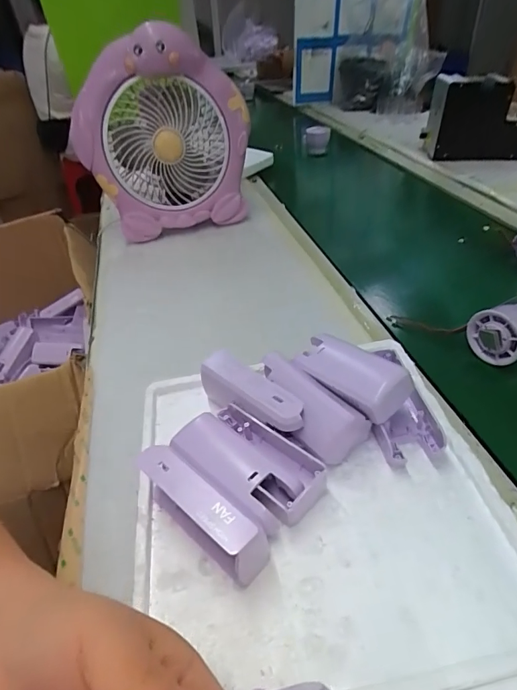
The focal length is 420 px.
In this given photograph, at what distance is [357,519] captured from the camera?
0.287 meters

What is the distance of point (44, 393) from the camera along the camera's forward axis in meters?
0.478

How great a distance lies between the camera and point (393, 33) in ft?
4.962

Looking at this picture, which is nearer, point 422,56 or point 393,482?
point 393,482

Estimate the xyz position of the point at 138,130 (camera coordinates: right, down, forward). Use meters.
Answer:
(-0.171, -0.304, 0.614)

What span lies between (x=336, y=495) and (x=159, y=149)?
567 millimetres

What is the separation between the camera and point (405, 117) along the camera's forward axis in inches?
50.25

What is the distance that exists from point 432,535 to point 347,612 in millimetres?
78

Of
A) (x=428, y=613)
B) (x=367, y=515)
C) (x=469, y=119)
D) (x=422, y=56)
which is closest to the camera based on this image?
(x=428, y=613)

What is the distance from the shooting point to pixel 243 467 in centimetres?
29.8

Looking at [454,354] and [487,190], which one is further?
[487,190]

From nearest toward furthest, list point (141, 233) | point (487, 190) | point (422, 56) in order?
point (141, 233) < point (487, 190) < point (422, 56)

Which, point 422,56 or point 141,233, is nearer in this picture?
point 141,233

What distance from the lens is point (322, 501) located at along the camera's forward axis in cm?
29.8

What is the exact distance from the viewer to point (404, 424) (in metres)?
0.341

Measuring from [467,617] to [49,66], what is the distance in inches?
87.31

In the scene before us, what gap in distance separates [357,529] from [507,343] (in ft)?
0.827

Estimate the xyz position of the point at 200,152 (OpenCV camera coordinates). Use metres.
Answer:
(-0.091, -0.302, 0.677)

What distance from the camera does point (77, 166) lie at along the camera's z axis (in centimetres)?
219.6

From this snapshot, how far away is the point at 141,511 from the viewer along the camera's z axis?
0.299 meters

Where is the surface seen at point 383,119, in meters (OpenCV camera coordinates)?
(0.385, -0.692, 1.313)

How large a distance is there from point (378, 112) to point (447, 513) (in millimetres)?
1337

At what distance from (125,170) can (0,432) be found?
17.61 inches
